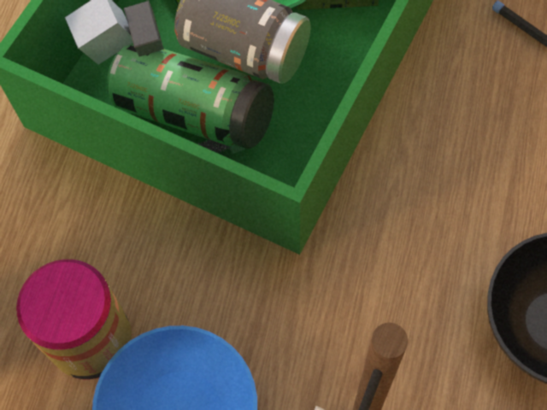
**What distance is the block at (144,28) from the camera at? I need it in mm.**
842

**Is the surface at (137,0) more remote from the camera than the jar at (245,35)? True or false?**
true

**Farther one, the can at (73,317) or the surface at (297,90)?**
surface at (297,90)

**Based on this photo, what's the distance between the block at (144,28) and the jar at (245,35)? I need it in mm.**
106

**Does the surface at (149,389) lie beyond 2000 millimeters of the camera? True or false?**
false

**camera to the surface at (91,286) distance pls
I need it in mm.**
740

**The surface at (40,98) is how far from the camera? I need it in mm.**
830

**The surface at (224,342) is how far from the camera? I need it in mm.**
793

